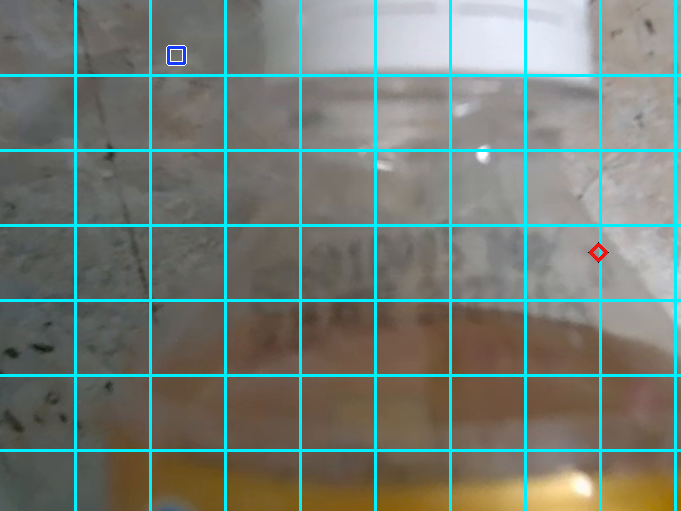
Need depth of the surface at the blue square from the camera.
4.5 in
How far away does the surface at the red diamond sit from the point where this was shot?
4.5 in
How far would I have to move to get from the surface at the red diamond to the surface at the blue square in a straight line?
3.2 in
